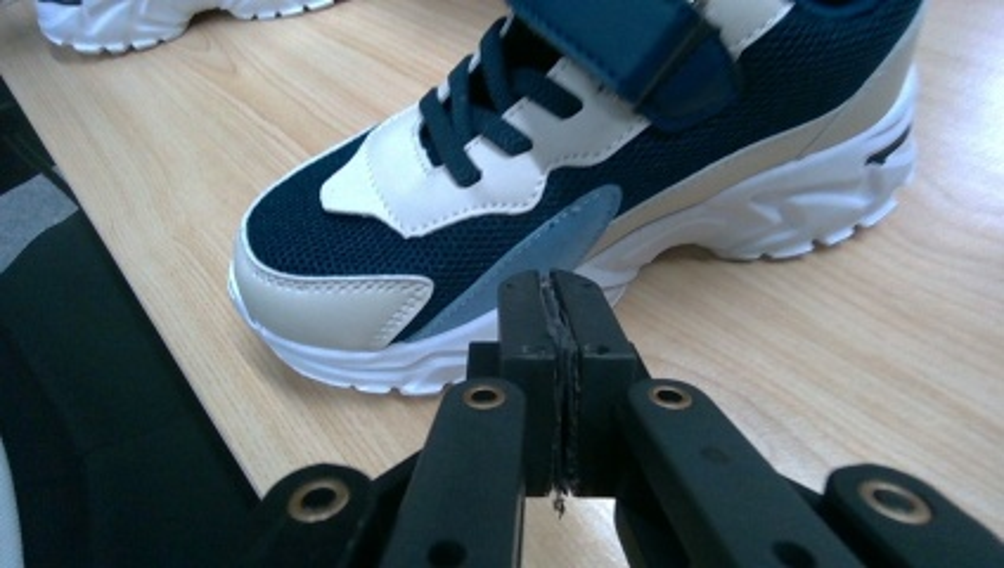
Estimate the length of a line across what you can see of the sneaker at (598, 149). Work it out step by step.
True size ≈ 19.3 cm
Edge pixels: (230, 286), (917, 32)
Size in pixels = √((917 - 230)² + (286 - 32)²) = 732 px
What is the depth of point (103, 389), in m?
0.252
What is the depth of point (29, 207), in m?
1.209
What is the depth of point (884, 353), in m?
0.147
